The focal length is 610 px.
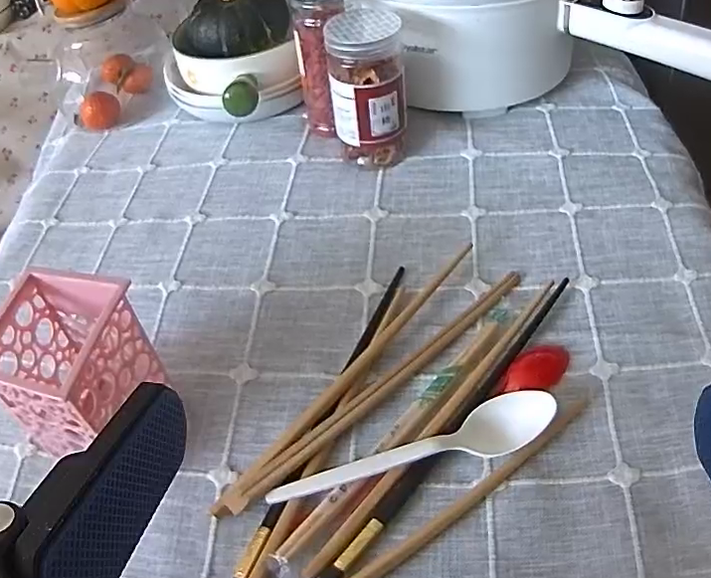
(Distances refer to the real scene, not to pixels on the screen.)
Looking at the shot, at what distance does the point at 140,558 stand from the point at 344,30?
1.231ft

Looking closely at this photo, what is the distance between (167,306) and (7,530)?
36.0 cm

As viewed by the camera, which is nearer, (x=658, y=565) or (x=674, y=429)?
(x=658, y=565)

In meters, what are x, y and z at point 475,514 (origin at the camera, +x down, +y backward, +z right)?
(0.118, -0.298, 0.058)

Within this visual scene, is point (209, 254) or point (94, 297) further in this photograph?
point (209, 254)

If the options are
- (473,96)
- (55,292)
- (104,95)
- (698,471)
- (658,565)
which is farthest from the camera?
(104,95)

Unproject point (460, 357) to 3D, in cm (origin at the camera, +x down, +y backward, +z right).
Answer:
(4.1, -35.9, 6.2)

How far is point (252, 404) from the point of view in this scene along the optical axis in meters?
0.363

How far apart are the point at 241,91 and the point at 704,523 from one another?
1.477 feet

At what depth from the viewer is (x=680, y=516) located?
0.885 ft

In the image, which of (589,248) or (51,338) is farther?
(589,248)

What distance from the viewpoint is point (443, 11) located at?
439 millimetres

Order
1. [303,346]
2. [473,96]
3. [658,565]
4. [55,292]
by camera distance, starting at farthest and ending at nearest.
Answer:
1. [473,96]
2. [303,346]
3. [55,292]
4. [658,565]

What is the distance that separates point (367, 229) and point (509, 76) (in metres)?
0.186

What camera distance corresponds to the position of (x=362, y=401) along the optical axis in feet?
1.136

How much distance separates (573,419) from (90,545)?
0.966ft

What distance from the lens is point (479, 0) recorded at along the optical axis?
42.8 centimetres

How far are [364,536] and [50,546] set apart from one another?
9.57 inches

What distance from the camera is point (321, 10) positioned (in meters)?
0.439

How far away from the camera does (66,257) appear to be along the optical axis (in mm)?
467

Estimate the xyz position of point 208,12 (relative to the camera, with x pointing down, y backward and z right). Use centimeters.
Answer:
(-25.2, -52.1, -14.5)

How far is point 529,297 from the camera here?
0.389 metres

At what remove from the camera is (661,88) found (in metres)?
0.609
